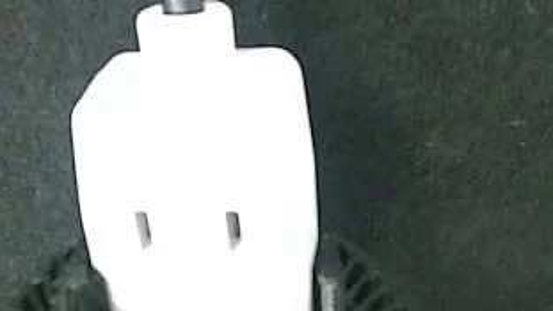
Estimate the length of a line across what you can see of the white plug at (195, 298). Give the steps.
Real span: about 2.9 cm
Endpoints: (112, 307), (311, 287)
Span in the image = sqrt((311 - 112)^2 + (307 - 287)^2) = 200 px
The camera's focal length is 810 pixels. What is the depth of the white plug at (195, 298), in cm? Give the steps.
Distance from the camera = focal length * real span / span in the image = 810 * 2.9 / 200 = 11.7 cm
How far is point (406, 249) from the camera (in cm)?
14.7
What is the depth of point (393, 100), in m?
0.140
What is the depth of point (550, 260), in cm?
15.1
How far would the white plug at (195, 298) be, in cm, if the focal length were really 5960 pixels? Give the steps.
Distance from the camera = focal length * real span / span in the image = 5960 * 2.9 / 200 = 86.4 cm
